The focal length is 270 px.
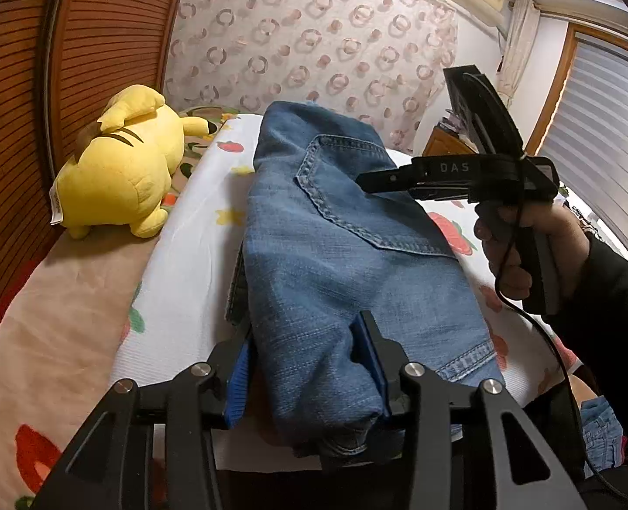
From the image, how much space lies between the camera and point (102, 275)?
34.3cm

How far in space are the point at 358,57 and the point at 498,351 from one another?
2.139 meters

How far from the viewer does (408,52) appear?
1.583m

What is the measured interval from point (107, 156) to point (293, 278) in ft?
1.329

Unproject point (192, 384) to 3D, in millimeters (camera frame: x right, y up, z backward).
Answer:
(-35, -38, -67)

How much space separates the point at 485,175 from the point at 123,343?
24.4 centimetres

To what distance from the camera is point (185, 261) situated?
5.95 inches

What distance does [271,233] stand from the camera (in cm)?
13.0

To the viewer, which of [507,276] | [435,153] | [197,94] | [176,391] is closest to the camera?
[176,391]

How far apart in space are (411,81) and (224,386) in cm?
236.0

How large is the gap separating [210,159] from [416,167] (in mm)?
201

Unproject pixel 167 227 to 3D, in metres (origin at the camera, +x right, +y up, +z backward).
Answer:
(-0.101, 0.019, -0.167)

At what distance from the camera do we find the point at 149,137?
42.7cm

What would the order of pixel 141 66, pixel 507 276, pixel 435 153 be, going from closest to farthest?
pixel 507 276 < pixel 141 66 < pixel 435 153

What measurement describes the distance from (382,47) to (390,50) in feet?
0.220

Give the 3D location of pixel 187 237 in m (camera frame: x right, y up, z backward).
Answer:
(-0.084, 0.012, -0.166)

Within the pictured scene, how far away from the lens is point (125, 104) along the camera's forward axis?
0.371 meters

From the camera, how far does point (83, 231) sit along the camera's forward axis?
36.9cm

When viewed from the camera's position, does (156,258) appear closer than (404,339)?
No

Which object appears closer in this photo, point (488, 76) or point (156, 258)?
point (156, 258)

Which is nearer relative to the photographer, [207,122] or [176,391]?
[176,391]

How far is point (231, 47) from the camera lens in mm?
1435

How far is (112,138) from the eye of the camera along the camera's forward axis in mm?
330
